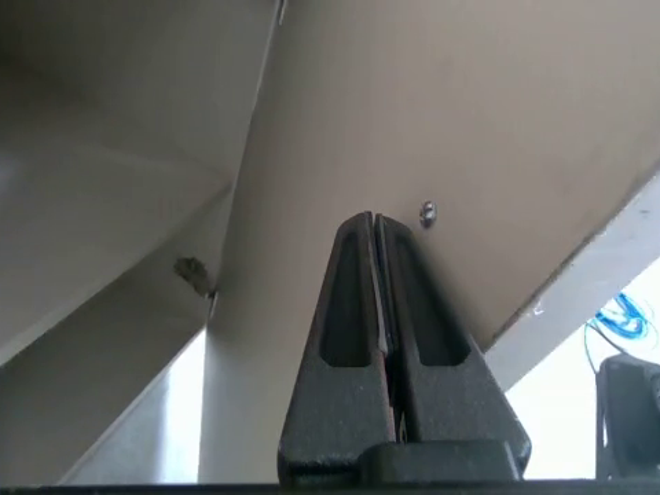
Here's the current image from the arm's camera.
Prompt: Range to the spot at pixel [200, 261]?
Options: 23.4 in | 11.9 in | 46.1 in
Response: 23.4 in

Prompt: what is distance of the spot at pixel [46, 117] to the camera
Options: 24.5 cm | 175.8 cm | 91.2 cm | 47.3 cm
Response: 47.3 cm

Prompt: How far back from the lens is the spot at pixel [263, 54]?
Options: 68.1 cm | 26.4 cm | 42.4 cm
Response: 42.4 cm

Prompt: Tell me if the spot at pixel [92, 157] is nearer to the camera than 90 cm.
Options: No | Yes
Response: Yes

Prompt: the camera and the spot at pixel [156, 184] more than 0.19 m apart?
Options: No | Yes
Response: Yes

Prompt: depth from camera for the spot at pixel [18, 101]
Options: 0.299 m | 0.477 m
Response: 0.477 m

